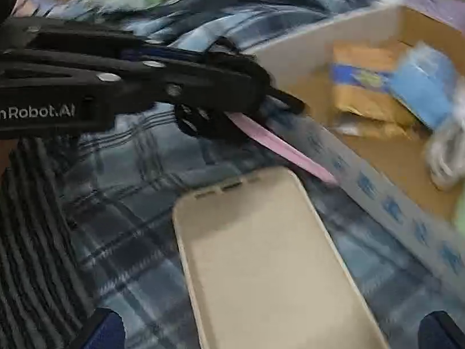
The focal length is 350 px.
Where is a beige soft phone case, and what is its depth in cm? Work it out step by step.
Pixel: (277, 302)
Edges: (200, 344), (360, 293)
Span in the image = sqrt((360 - 200)^2 + (344 - 293)^2) = 168 px
True span: about 7.5 cm
Depth = focal length * true span / span in the image = 350 * 7.5 / 168 = 15.6 cm
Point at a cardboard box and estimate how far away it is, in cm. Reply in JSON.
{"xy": [398, 199], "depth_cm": 14.9}
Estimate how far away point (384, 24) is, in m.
0.271
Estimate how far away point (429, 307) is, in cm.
14.7
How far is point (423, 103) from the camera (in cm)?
19.0
